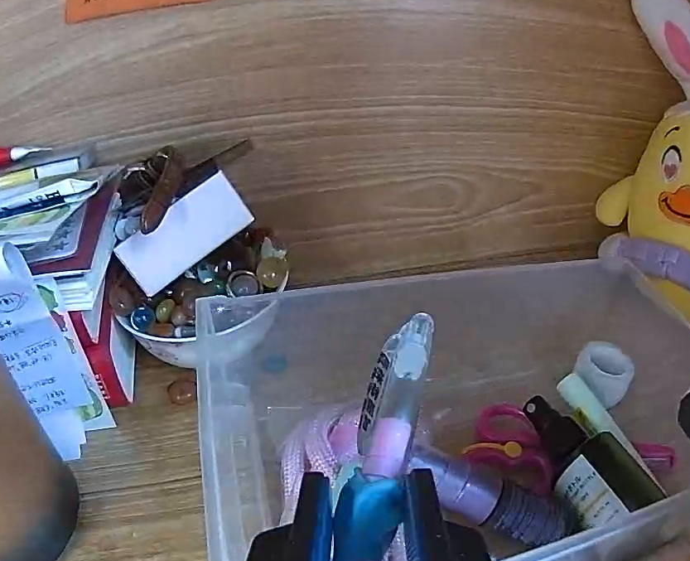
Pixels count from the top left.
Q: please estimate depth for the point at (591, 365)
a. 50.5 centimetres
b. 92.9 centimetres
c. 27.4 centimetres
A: c.
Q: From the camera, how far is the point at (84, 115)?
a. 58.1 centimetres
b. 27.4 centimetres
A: b.
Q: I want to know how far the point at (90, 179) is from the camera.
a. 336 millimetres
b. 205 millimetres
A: b.
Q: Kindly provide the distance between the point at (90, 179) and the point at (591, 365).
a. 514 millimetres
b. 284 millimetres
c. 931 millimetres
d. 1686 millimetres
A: b.
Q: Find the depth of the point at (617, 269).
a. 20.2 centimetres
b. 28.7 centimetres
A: b.
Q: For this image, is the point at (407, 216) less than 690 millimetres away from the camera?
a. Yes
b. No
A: a.
